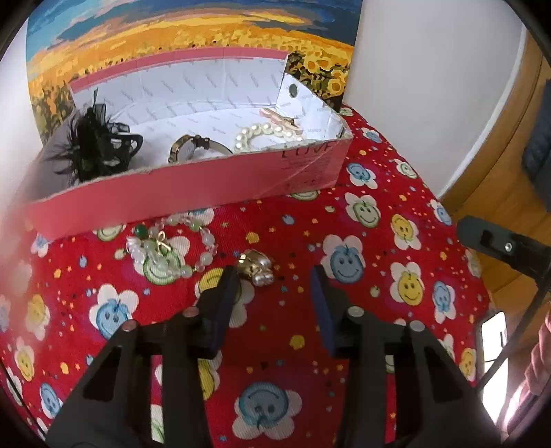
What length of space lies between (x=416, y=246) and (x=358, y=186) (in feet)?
0.26

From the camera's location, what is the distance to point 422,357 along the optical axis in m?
0.05

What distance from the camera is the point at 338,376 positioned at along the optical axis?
0.307ft

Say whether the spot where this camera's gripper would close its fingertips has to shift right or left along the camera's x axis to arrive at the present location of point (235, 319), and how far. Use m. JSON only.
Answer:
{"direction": "left", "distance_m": 0.020}

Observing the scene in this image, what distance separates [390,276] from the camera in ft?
0.45

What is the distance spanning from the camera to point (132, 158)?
0.17 meters

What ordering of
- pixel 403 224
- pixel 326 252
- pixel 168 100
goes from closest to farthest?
1. pixel 326 252
2. pixel 403 224
3. pixel 168 100

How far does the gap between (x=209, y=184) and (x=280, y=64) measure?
19.0cm

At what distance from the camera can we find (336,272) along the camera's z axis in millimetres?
136

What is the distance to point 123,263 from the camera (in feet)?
0.38

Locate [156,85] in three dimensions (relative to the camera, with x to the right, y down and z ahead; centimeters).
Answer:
(-13.5, -15.7, 18.5)

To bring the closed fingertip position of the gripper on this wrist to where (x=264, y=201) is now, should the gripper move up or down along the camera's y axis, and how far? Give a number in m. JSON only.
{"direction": "up", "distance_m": 0.049}

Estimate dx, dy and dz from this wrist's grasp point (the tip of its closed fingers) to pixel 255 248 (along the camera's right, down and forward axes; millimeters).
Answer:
(-10, -16, 7)

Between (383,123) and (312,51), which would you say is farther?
(383,123)

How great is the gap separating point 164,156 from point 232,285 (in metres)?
0.14

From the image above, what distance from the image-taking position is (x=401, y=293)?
5.12 inches

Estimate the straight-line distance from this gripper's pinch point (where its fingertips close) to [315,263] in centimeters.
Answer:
3.1

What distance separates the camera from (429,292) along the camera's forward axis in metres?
0.13

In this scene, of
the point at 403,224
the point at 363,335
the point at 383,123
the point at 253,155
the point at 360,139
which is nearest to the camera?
the point at 363,335

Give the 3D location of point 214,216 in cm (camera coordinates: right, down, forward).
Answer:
(-4.1, -0.2, 14.7)

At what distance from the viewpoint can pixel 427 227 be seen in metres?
0.17

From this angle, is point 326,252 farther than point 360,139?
No

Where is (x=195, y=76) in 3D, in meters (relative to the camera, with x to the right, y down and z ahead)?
(-0.090, -0.168, 0.194)

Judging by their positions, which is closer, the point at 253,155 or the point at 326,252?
the point at 253,155

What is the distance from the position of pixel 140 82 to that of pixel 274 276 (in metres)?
0.25

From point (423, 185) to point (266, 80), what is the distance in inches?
9.36

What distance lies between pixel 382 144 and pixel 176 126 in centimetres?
27.0
